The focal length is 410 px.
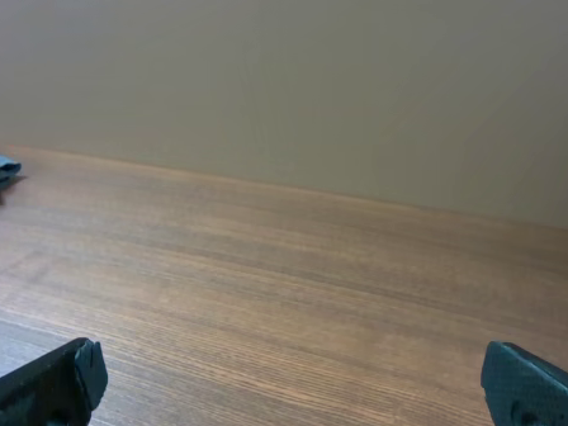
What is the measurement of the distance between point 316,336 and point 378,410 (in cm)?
8.3

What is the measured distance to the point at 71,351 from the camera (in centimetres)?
8.5

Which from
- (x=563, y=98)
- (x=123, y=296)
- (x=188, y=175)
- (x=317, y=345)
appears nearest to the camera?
(x=317, y=345)

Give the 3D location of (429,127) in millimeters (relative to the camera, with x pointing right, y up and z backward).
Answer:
(197, 116, -552)

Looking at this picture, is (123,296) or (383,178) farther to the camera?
(383,178)

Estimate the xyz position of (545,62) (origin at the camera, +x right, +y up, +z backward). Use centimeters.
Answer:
(31.3, 18.0, -47.8)

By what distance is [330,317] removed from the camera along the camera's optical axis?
0.382 meters

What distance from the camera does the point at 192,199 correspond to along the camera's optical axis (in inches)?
23.52

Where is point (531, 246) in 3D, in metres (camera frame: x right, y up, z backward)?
(0.313, -0.042, -0.509)

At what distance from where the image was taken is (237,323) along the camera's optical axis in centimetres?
37.0

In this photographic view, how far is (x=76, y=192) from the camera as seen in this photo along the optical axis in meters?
0.607

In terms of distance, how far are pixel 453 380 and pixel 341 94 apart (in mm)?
391

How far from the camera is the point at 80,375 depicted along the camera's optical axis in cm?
8.8

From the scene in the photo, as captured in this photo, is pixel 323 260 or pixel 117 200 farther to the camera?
pixel 117 200

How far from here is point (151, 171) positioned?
2.255 ft

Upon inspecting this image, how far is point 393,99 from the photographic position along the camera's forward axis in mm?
550

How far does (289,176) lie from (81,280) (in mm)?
337

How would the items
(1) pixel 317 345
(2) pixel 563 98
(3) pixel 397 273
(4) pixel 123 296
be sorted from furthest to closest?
1. (2) pixel 563 98
2. (3) pixel 397 273
3. (4) pixel 123 296
4. (1) pixel 317 345

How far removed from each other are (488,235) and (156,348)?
427mm

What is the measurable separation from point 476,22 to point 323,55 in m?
0.190

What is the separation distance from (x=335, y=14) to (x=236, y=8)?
138 mm

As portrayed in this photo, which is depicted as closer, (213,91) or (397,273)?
(397,273)

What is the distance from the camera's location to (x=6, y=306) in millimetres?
382
